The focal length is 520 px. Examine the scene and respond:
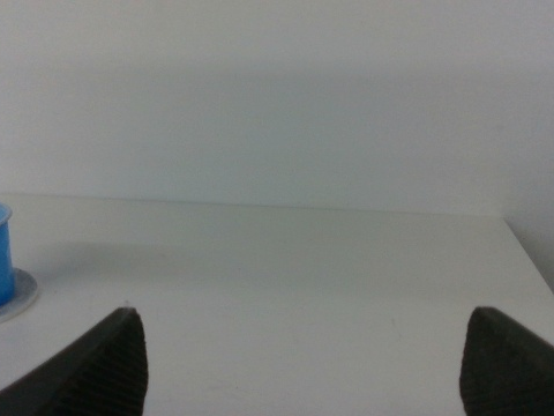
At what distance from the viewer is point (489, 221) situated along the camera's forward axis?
639 mm

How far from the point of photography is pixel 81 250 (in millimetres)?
551

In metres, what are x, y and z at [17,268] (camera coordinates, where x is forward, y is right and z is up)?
(0.510, -0.254, -0.059)

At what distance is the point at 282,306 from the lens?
0.46 m

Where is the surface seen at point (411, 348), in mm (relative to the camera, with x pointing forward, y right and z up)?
(409, 105, -109)

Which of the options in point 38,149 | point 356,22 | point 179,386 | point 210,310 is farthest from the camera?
point 38,149

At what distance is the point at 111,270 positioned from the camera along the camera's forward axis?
51.2 centimetres

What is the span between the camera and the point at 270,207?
661 millimetres

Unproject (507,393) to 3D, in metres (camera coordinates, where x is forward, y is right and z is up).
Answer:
(0.099, 0.043, -0.035)

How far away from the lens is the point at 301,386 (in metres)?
0.37

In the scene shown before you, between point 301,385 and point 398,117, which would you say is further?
point 398,117

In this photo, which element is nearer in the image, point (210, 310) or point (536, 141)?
point (210, 310)

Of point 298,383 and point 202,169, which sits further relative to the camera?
point 202,169

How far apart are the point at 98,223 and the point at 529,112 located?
19.94 inches

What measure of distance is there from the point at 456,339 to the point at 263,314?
15.8cm

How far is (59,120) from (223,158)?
0.21 meters

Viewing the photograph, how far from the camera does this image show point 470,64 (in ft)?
1.88

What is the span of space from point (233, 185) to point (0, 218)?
28.7cm

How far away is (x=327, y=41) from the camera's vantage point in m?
0.57

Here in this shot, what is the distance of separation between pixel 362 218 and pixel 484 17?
0.25 metres

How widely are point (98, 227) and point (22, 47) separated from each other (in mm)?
225

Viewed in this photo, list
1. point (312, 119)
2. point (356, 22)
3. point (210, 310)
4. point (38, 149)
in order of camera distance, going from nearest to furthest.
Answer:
point (210, 310)
point (356, 22)
point (312, 119)
point (38, 149)

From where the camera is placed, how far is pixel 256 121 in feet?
2.02
